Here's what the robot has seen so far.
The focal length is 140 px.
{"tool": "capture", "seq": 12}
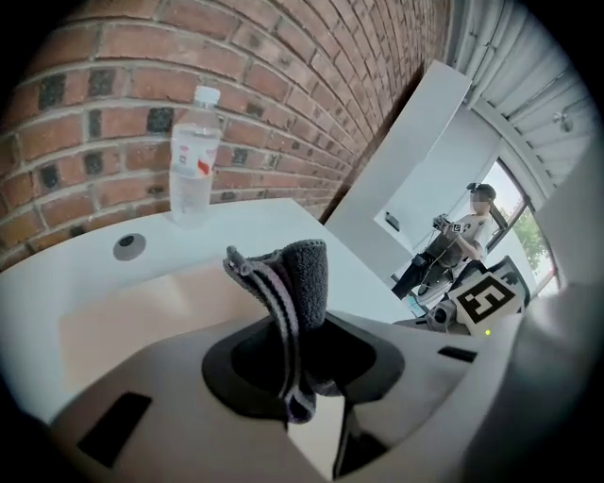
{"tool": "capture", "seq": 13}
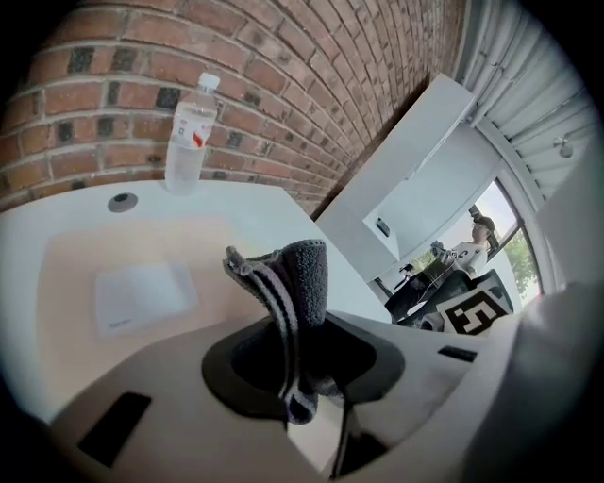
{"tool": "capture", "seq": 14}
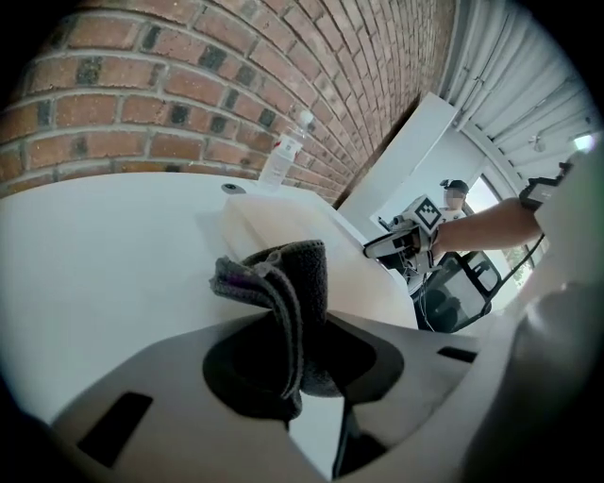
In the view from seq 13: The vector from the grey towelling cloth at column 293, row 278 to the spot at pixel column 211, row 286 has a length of 16 cm.
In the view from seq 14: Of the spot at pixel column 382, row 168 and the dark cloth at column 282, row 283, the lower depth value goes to the dark cloth at column 282, row 283.
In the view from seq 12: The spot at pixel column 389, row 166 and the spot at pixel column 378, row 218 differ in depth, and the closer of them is the spot at pixel column 389, row 166.
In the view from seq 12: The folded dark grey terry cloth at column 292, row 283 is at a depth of 8 cm.
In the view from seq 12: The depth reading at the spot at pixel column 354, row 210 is 91 cm.
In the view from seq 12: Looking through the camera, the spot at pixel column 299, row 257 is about 9 cm away.
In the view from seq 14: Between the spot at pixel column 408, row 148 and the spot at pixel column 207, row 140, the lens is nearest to the spot at pixel column 207, row 140.
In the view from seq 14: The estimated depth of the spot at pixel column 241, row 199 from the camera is 17 cm.
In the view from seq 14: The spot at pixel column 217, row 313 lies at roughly 12 cm from the camera.
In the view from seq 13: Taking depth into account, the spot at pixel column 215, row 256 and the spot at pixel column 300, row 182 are 56 cm apart.
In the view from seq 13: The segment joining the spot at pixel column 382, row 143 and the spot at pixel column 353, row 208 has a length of 46 cm.
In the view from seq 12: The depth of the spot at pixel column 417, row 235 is 161 cm.
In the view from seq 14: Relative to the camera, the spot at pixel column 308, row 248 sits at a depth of 9 cm.
